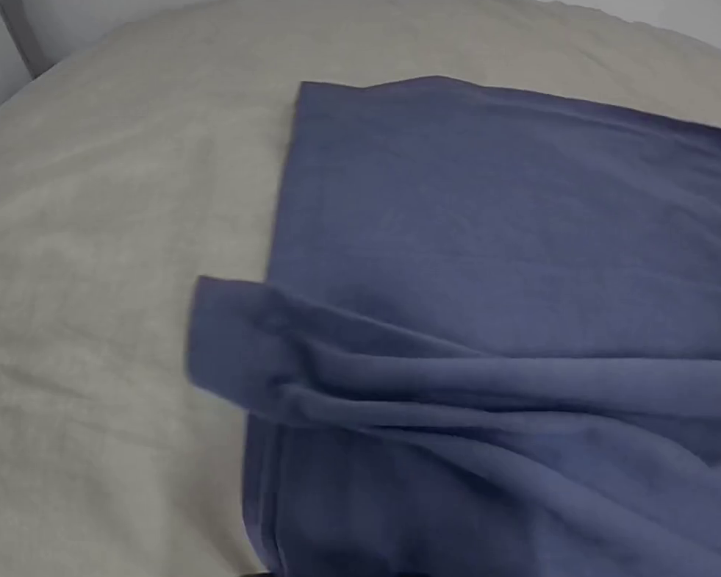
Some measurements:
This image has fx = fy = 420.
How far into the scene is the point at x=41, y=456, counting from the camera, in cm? 12.1 cm.
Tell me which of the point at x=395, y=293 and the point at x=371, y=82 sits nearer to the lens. The point at x=395, y=293.
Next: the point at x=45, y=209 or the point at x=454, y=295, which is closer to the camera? The point at x=454, y=295.
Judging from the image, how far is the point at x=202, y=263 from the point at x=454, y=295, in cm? 11.5 cm.
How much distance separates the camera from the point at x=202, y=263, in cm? 17.8 cm.
